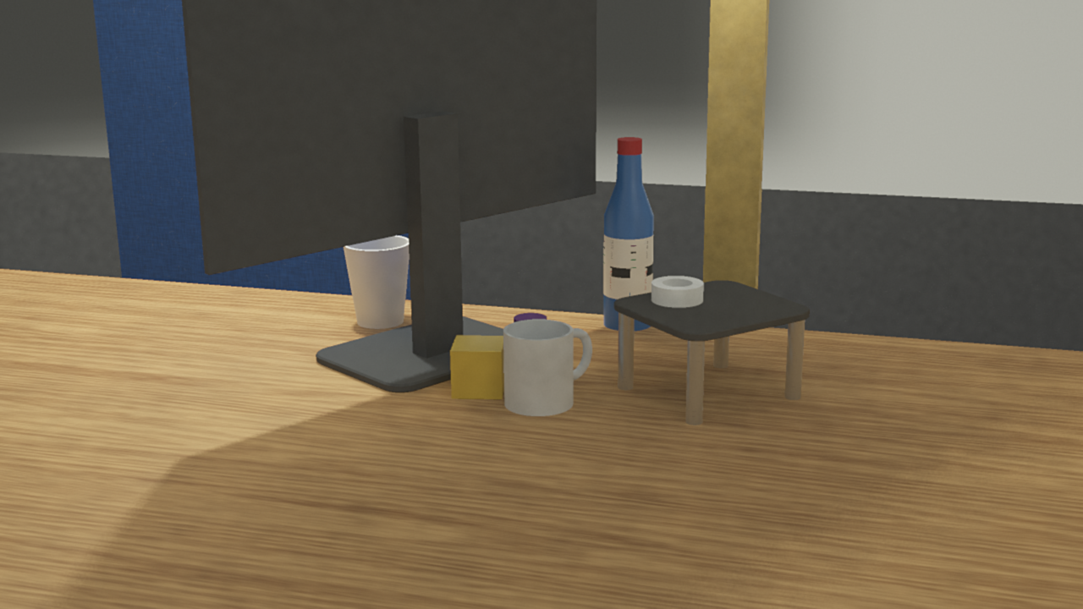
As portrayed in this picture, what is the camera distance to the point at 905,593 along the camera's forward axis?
0.968 metres

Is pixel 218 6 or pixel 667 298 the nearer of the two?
pixel 218 6

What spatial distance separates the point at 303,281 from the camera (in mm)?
3332

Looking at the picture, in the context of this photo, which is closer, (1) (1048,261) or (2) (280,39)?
(2) (280,39)

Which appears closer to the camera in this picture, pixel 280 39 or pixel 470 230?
pixel 280 39

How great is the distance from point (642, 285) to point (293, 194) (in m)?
0.458

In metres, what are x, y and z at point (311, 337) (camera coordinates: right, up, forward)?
(-0.278, -0.039, 1.576)

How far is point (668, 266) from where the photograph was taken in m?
4.624

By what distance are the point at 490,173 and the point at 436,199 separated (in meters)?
0.107

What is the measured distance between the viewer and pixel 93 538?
1.065 meters

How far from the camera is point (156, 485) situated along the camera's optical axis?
1163mm

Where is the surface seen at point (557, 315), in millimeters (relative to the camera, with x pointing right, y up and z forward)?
(21, -13, 1655)

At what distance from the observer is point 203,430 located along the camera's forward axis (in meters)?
1.288

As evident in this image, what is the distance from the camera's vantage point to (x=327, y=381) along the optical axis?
4.674 feet

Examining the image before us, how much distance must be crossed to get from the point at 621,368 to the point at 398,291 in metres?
0.348

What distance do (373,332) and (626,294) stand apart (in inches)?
12.29

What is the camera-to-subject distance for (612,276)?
1.575 metres

